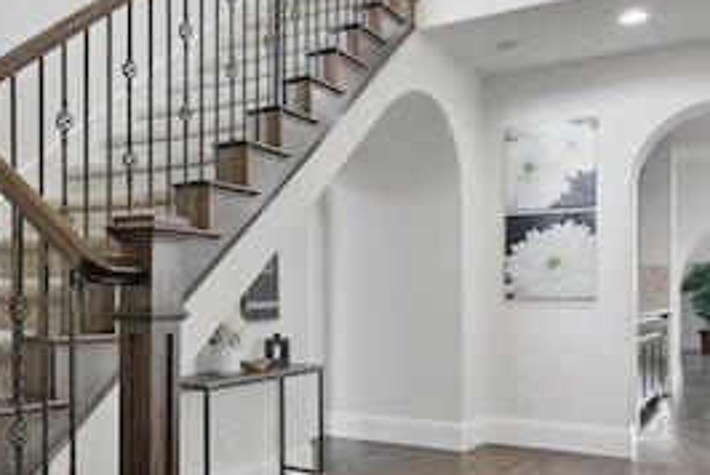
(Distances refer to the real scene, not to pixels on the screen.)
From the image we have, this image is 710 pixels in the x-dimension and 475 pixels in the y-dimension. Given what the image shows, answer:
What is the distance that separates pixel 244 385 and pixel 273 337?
1.71 feet

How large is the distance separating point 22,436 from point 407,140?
13.9 ft

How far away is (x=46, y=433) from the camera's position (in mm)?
2207

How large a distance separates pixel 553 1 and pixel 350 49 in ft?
3.80

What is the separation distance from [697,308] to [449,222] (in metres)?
9.80

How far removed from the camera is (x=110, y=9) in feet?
8.88

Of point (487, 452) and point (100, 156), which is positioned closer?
point (100, 156)

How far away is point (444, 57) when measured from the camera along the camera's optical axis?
548 centimetres

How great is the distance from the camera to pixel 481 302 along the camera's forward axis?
19.6 feet

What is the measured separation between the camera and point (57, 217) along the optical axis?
2.04 metres

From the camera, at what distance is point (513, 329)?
19.5 feet

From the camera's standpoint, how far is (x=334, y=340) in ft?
20.1

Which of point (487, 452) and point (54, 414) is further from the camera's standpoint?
point (487, 452)

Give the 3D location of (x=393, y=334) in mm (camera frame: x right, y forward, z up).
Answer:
(247, 5920, -703)

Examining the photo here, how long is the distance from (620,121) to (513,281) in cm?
124

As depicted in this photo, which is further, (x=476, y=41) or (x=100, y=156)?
(x=476, y=41)

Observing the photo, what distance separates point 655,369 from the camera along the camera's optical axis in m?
7.50

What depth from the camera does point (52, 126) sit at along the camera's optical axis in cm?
410

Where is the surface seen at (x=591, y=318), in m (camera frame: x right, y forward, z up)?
(1.51, 5.68, -0.55)

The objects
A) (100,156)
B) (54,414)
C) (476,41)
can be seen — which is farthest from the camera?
(476,41)

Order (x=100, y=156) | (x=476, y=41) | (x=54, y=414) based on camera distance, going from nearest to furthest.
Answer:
(x=54, y=414), (x=100, y=156), (x=476, y=41)

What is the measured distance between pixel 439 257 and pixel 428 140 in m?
0.81

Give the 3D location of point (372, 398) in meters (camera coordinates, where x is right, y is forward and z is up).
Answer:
(0.10, 5.95, -1.17)
